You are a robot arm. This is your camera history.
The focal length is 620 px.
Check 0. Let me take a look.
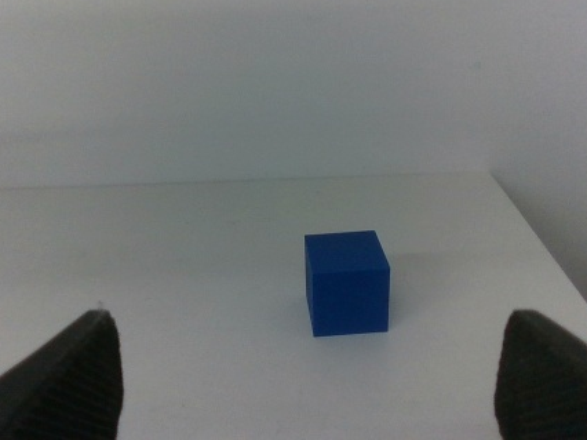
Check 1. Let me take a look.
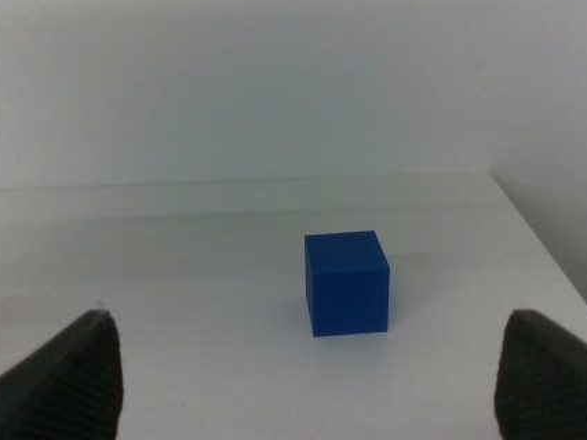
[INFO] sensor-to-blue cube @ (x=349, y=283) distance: 0.395 metres
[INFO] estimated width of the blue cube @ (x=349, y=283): 0.054 metres
